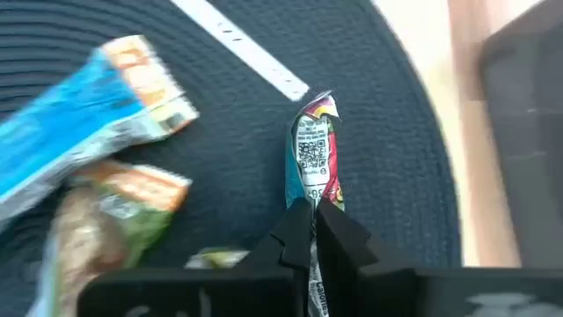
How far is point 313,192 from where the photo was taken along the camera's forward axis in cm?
10.2

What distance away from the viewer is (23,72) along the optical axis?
0.12 meters

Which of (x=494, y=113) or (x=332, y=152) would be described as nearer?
(x=332, y=152)

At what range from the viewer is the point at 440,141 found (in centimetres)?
15.0

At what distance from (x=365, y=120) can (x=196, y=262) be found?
101mm

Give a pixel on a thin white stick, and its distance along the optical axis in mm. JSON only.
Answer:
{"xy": [239, 44], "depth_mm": 135}

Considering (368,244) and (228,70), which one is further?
(228,70)

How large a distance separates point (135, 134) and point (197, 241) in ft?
0.17

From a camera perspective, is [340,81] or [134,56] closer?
[134,56]

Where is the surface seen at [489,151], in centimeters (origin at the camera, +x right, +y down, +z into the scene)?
(11.5, -0.5, 15.8)

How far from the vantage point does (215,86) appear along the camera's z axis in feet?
0.43

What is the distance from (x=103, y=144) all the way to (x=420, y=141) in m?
0.14

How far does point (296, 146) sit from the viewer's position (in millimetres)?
106

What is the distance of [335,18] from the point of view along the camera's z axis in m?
0.14

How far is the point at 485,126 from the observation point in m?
0.16

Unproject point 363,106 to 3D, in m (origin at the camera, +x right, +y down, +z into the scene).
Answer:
(0.041, -0.027, 0.144)

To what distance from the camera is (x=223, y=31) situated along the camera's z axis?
0.439 ft

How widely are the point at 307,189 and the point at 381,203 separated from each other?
0.06m
